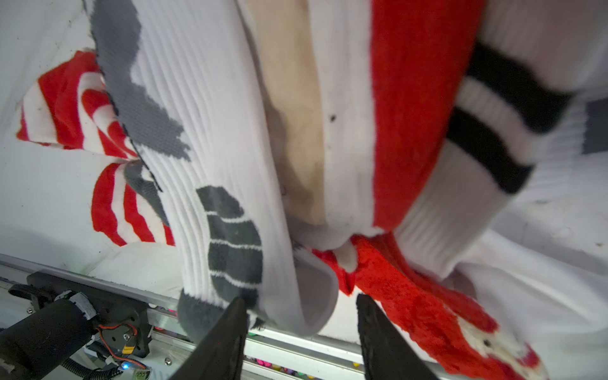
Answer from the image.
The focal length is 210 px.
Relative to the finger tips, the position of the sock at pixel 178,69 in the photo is higher.
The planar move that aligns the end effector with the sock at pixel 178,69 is 45 mm left and 88 mm up.
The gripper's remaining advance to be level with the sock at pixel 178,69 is 24 mm.
